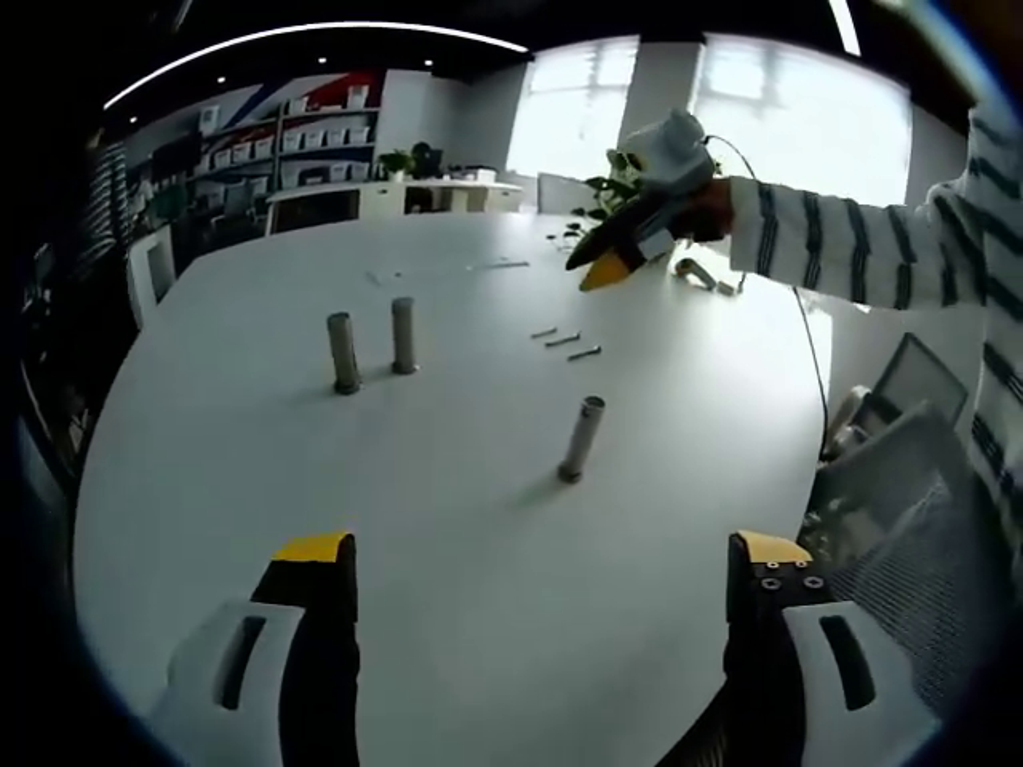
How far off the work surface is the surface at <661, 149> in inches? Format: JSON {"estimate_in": 9.0}
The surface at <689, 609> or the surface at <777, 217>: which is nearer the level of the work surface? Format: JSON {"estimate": "surface at <689, 609>"}
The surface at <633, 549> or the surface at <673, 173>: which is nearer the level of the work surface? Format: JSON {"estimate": "surface at <633, 549>"}
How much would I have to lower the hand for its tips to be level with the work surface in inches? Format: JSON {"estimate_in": 2.5}
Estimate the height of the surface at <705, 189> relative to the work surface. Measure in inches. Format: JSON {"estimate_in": 8.1}
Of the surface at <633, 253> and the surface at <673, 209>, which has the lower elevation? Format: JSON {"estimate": "surface at <633, 253>"}
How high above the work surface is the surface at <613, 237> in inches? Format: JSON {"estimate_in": 5.1}
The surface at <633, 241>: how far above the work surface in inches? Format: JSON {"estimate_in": 5.3}
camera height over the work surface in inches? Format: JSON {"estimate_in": 7.0}
